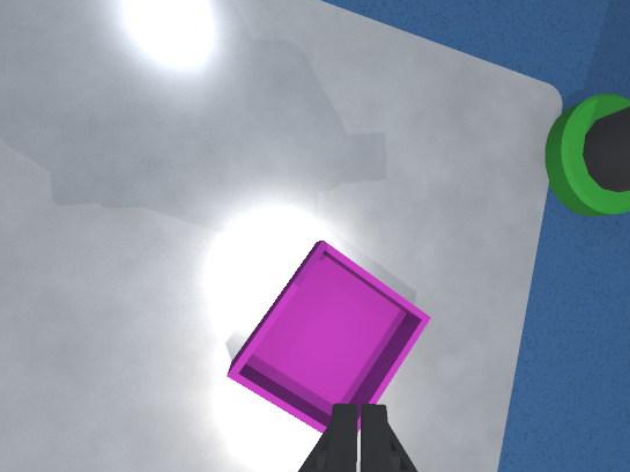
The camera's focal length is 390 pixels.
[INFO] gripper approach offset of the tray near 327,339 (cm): 11.7
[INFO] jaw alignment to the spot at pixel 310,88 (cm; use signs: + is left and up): 3.3, 14.1
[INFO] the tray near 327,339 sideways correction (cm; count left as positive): 2.2
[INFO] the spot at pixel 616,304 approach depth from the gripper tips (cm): 18.1
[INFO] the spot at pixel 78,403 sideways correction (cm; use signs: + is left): 16.1
